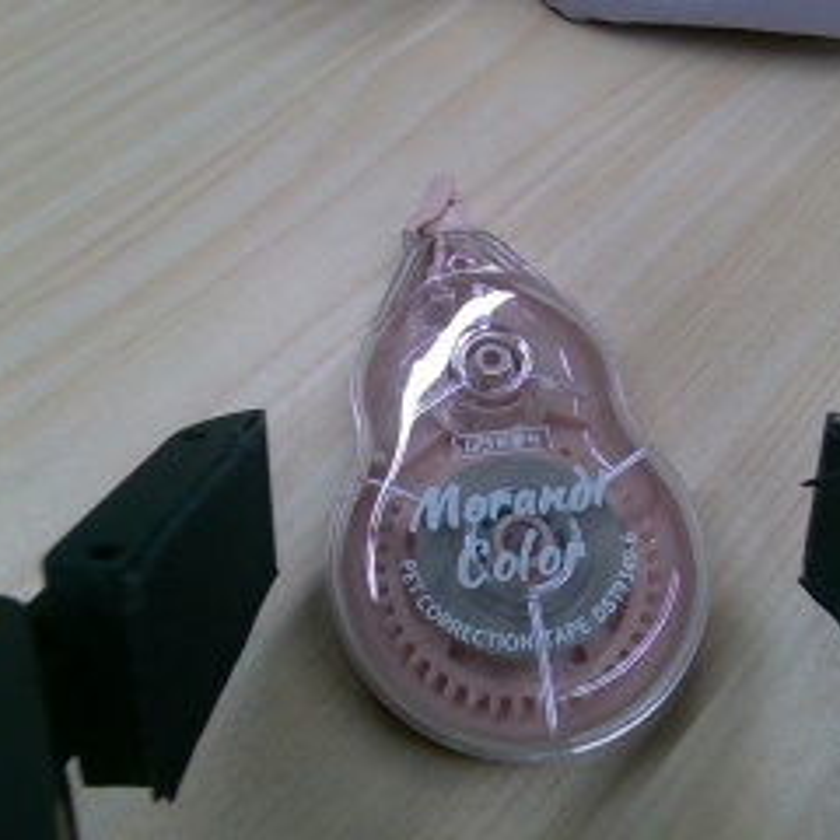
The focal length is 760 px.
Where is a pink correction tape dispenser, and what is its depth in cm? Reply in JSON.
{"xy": [519, 586], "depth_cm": 10.1}
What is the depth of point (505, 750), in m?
0.10
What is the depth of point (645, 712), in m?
0.10
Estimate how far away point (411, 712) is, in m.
0.10
